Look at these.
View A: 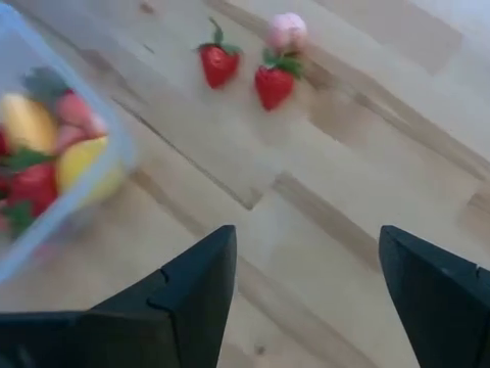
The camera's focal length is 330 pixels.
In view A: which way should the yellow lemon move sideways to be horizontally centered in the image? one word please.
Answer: Right
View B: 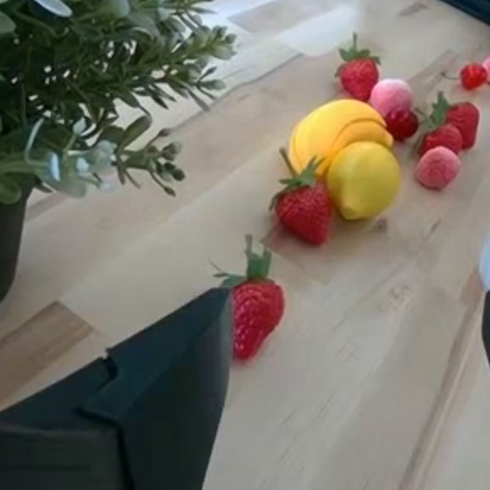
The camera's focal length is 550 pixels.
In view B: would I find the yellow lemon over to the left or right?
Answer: Right
